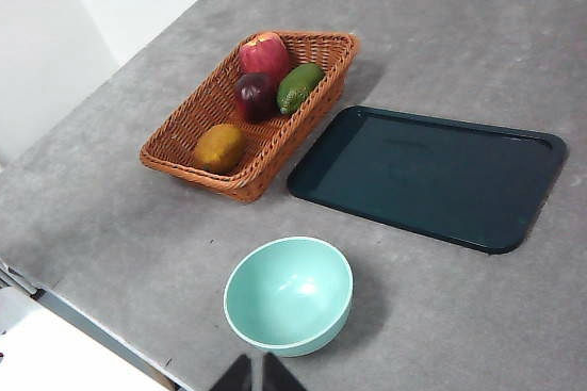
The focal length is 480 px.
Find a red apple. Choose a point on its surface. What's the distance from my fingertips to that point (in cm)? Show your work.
Where the fingertips would meet: pixel (258, 369), depth ≈ 12.3 cm
Red apple: pixel (263, 53), depth ≈ 66.2 cm
Ahead = object depth − fingertip depth = 66.2 − 12.3 = 53.9 cm
Right of the fingertips ≈ 1.1 cm
Down from the fingertips ≈ -30.6 cm
Distance = √(ahead² + right² + down²) = √(53.9² + 1.1² + (-30.6)²) = 62.0 cm
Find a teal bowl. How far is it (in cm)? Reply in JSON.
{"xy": [290, 290], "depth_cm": 48.2}
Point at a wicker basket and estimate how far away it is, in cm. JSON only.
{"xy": [174, 151], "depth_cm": 66.4}
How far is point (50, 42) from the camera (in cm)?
139.4
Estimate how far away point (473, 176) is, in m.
0.507
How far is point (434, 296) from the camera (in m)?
0.442
